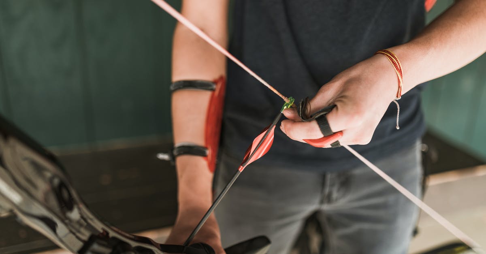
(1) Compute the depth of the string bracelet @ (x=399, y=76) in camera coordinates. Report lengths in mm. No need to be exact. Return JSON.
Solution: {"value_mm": 605}
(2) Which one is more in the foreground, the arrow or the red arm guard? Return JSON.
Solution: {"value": "arrow"}
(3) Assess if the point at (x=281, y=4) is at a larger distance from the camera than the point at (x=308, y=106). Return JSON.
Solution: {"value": true}
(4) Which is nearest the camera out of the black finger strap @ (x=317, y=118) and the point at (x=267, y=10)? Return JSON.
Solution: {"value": "black finger strap @ (x=317, y=118)"}
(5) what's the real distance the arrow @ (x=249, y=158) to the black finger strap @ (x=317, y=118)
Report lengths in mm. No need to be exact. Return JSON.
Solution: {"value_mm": 102}
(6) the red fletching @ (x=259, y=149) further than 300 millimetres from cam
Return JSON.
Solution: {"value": true}
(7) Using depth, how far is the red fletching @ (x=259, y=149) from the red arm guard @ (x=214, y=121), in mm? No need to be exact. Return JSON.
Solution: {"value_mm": 183}
